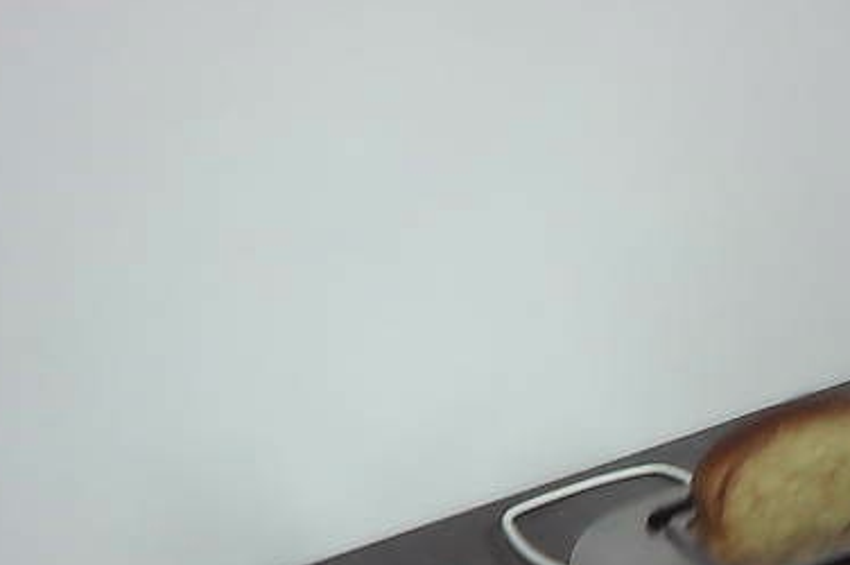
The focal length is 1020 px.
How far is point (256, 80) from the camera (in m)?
0.71
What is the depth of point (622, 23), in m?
0.78
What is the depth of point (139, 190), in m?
0.71
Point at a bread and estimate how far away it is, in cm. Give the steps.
Location: (810, 480)
Endpoints: (774, 410), (830, 550)
Apparent span = sqrt((830 - 774)**2 + (550 - 410)**2) = 151 px
Actual span ~ 6.5 cm
Depth = focal length * actual span / apparent span = 1020 * 6.5 / 151 = 43.9 cm
